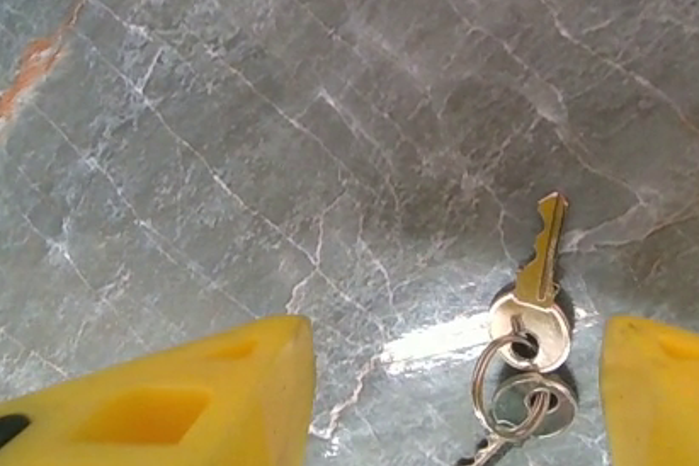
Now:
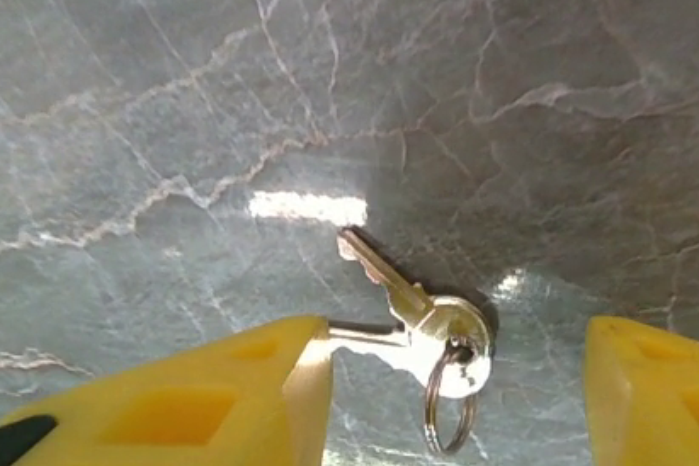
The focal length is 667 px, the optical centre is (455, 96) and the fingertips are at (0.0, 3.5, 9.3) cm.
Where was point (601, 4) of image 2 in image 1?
[578, 154]
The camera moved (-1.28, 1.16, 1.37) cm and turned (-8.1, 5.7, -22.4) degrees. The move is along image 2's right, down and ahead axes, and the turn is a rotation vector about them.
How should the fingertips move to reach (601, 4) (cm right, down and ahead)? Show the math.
In image 1: (578, 154)
Lens distortion: small
With the camera's turn undone = (578, 154) rotated by (8.1, -5.7, 22.4) degrees = (499, 91)
Shift in x = 499 - 601 = -102 px
Pixels from centre = 499 - 455 = 44 px
Depth = (focal length * move right - pixels from centre * move ahead) / shift = (667 * (-1.28) - 44 * 1.37) / (-102) = (-853.76 - 60.28) / (-102) = -914.04 / (-102) = 9.0 cm
Right of the camera = (x - centre x) * depth / focal length = (601 - 455) * 9.0 / 667 = 2.0 cm
Down from the camera = (y - centre y) * depth / focal length = (4 - 96) * 9.0 / 667 = -1.2 cm
From the fingertips = (right, down, depth) - fingertips = (2.0, -1.2, 9.0) - (0.0, 3.5, 9.3) = (2.0, -4.7, -0.3) cm
If I closed now, would that point be between the fingertips? no
